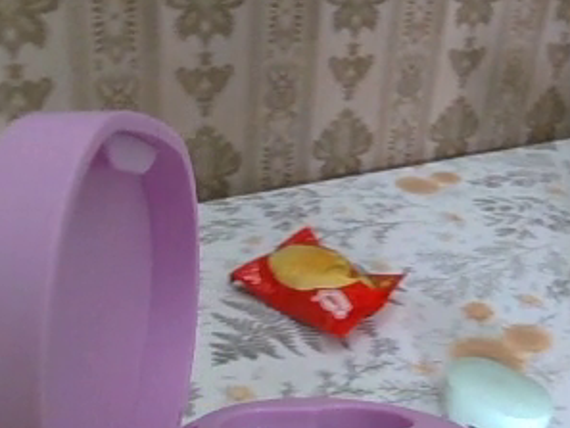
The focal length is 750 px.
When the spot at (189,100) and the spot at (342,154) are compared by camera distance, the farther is the spot at (342,154).
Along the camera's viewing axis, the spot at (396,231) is 0.598 metres out.
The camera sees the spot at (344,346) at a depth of 0.448 metres.
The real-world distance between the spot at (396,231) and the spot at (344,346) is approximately 0.172 metres.
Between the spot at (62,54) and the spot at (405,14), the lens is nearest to the spot at (62,54).
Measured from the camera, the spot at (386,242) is 0.579 metres away.
